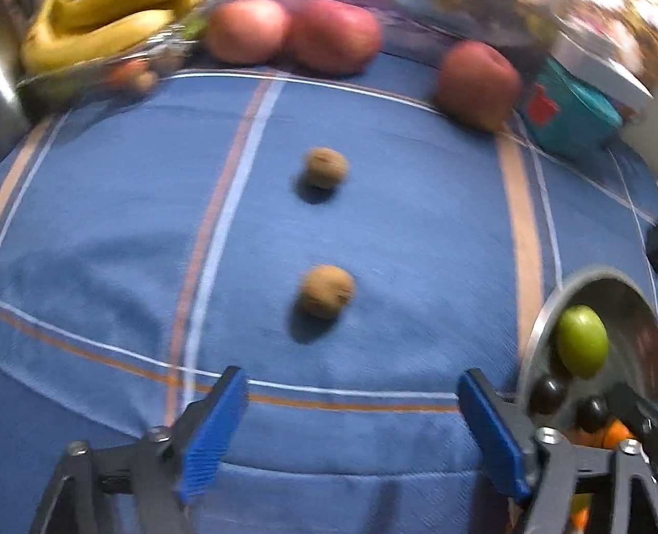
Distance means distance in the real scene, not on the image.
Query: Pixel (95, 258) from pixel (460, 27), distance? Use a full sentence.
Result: Pixel (95, 258) and pixel (460, 27) are 369 millimeters apart.
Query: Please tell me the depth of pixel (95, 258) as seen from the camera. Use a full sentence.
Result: The photo places pixel (95, 258) at a depth of 158 millimeters.
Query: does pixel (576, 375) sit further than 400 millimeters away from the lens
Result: No.
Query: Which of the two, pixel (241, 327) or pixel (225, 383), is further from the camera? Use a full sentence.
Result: Of pixel (241, 327) and pixel (225, 383), the one with the larger depth is pixel (241, 327).
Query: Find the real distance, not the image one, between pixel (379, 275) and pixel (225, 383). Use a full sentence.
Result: A straight line from pixel (379, 275) to pixel (225, 383) would be 107 millimeters long.
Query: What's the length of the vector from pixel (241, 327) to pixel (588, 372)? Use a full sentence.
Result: The Euclidean distance from pixel (241, 327) to pixel (588, 372) measures 224 millimeters.
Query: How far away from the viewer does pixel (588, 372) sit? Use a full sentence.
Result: The camera is separated from pixel (588, 372) by 152 millimeters.
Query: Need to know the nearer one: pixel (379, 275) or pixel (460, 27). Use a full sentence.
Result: When pixel (379, 275) and pixel (460, 27) are compared by distance to the camera, the closer is pixel (379, 275).
